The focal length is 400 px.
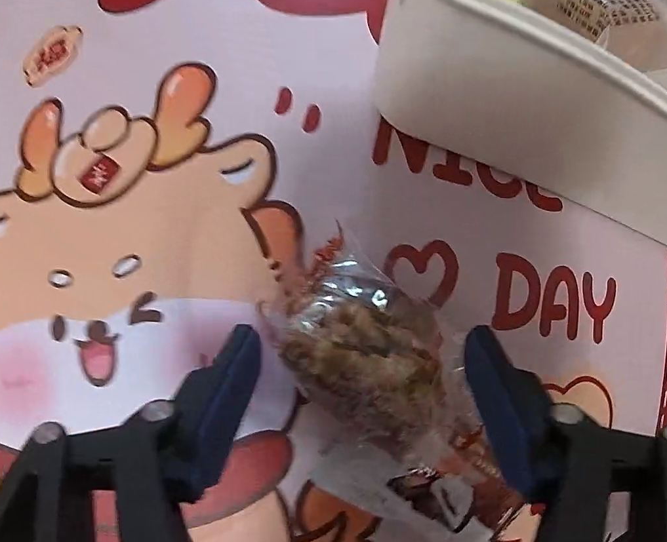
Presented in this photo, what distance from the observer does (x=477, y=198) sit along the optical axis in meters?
0.156

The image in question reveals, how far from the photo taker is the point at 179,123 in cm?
14.8

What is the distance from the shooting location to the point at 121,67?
149mm

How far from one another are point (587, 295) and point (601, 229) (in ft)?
0.112

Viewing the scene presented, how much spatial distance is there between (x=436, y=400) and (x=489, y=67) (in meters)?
0.099

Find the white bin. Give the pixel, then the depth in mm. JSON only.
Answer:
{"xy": [491, 69], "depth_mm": 95}

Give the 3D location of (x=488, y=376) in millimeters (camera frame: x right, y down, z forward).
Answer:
(38, 27, 94)

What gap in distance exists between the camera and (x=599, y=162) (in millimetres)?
118

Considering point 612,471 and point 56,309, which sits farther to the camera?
point 56,309

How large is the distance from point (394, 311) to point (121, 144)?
0.125 m

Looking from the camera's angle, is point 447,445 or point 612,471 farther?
point 447,445

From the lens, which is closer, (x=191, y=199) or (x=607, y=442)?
(x=607, y=442)

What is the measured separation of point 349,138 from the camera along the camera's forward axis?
0.505 feet

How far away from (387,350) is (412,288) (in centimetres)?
4.0

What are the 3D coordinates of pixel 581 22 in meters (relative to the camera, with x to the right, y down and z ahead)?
(0.105, -0.104, 0.123)

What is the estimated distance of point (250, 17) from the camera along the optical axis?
16.0 centimetres

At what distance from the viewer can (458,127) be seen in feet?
0.437

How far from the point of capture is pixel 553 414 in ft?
0.244
